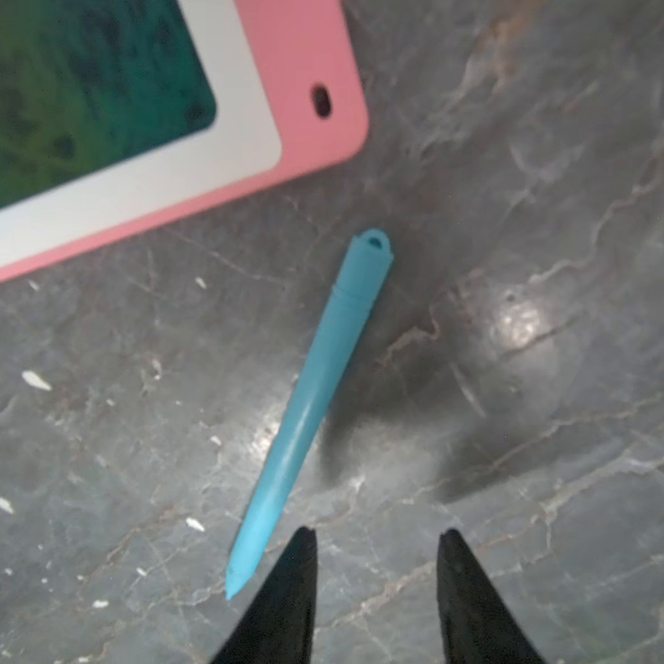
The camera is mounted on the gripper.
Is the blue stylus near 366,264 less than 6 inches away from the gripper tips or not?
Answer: Yes.
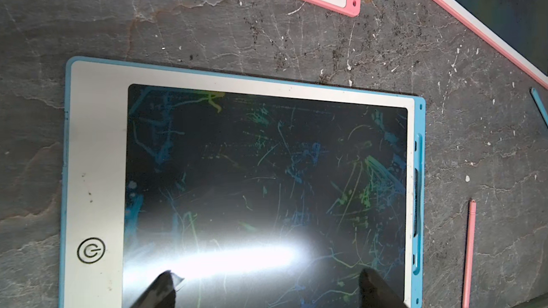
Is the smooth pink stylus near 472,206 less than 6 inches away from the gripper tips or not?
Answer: No.
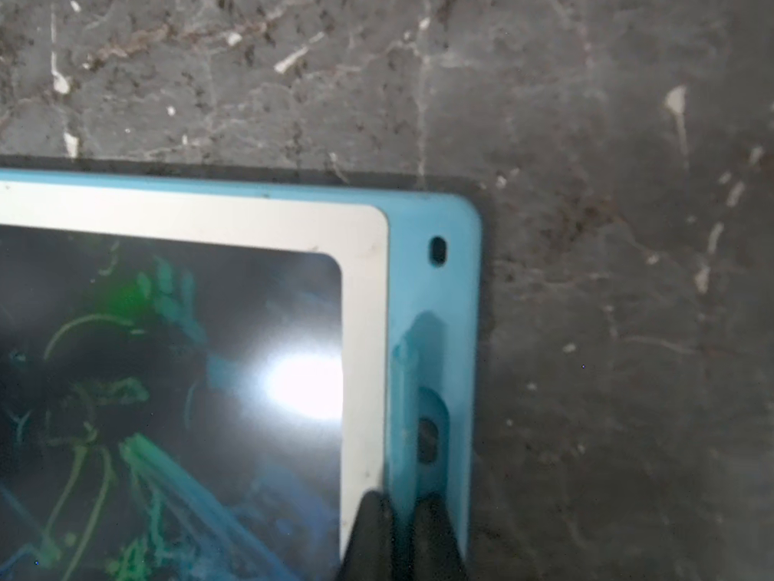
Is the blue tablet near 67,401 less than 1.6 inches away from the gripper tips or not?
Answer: No.
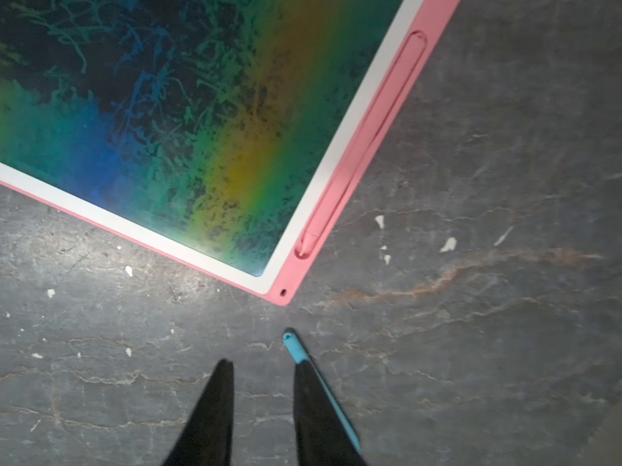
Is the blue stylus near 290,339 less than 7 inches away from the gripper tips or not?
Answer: Yes.
